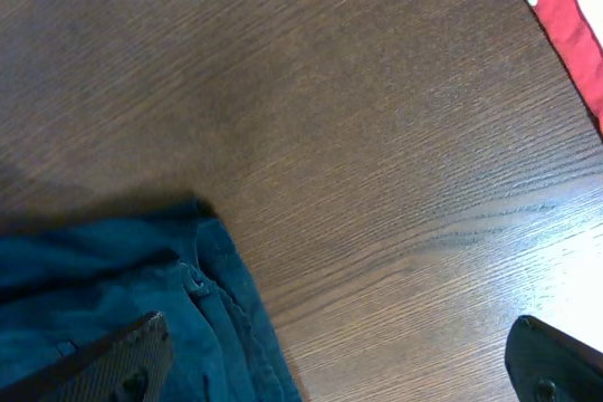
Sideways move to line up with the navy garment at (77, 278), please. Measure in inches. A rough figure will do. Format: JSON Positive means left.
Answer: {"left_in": 7}
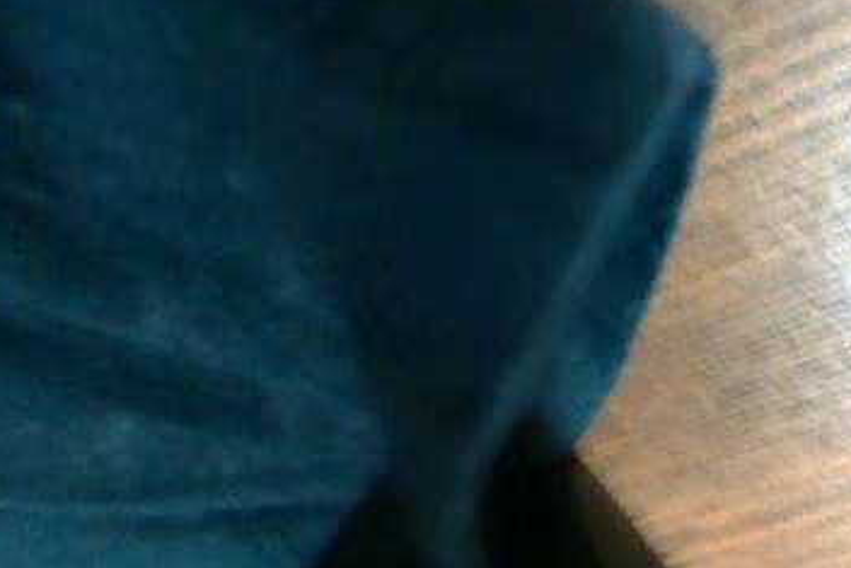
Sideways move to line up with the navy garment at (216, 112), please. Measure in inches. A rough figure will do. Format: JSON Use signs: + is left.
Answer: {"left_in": 1}
